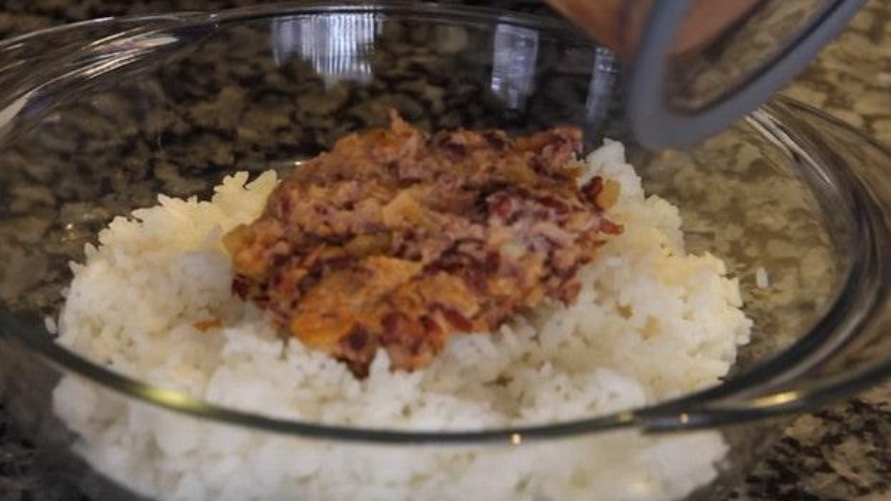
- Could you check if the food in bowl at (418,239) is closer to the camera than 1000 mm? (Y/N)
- Y
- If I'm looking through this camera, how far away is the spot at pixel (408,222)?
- 504 mm
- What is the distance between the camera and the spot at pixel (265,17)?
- 606 mm
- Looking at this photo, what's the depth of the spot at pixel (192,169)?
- 617 mm
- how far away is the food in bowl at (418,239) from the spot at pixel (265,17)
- 132 mm
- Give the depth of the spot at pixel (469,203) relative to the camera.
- 512 mm
